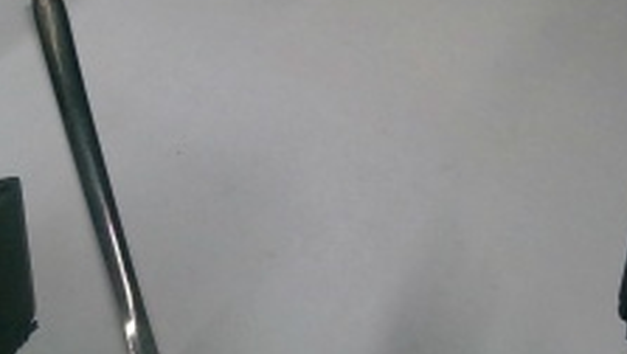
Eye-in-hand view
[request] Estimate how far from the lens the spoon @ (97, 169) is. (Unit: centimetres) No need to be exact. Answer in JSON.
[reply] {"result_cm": 16}
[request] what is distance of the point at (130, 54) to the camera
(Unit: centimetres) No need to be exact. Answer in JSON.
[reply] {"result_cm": 19}
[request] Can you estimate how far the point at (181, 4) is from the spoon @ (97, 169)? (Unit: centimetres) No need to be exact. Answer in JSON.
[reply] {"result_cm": 8}
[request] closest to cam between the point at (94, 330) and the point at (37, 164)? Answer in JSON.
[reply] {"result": "point at (94, 330)"}
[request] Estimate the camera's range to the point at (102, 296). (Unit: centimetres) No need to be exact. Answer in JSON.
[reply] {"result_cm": 14}
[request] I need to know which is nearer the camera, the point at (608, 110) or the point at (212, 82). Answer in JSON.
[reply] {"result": "point at (212, 82)"}
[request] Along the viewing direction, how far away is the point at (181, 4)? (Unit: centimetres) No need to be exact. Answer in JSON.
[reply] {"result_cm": 21}
